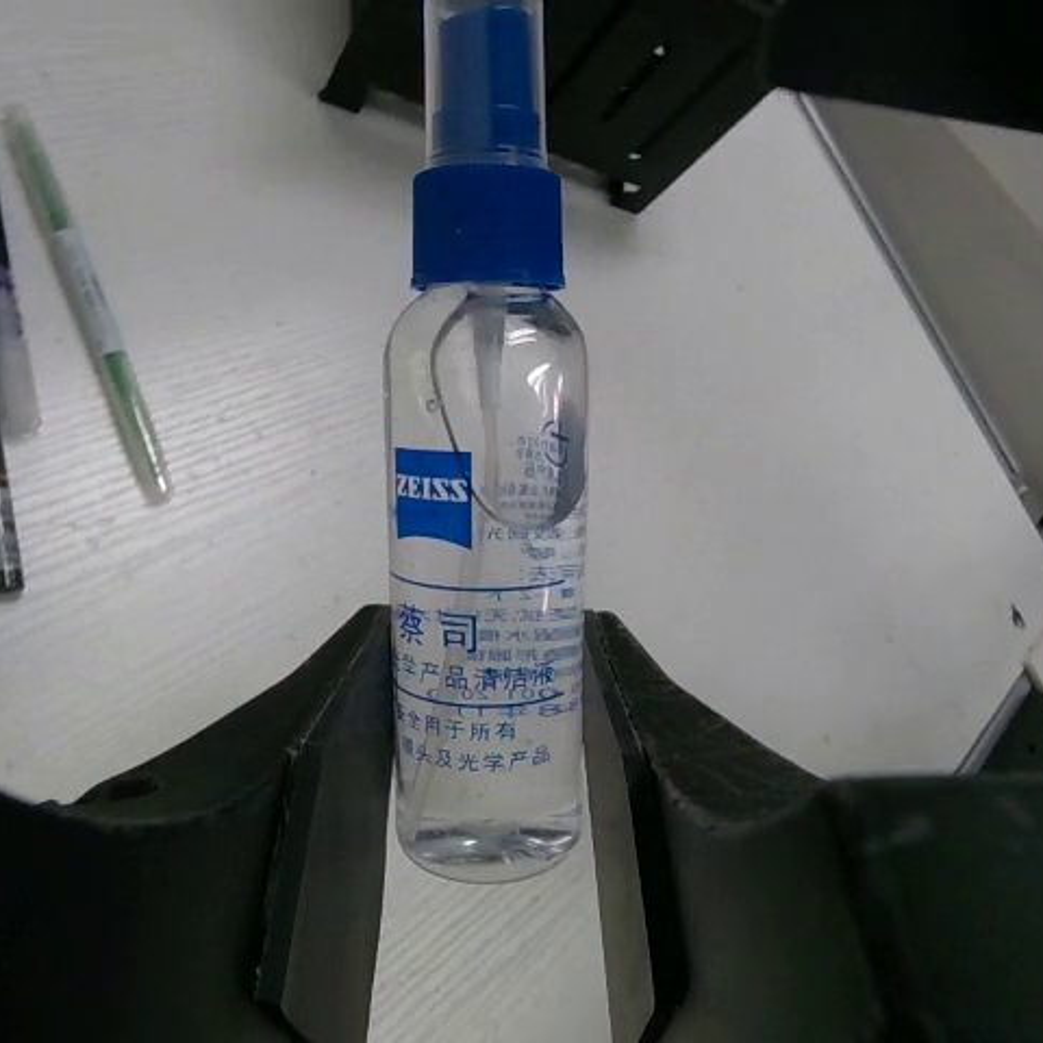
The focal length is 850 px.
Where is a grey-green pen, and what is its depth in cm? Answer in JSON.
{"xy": [96, 320], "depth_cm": 29.3}
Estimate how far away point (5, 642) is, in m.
0.257
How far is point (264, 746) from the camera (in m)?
0.086
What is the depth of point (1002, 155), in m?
0.613
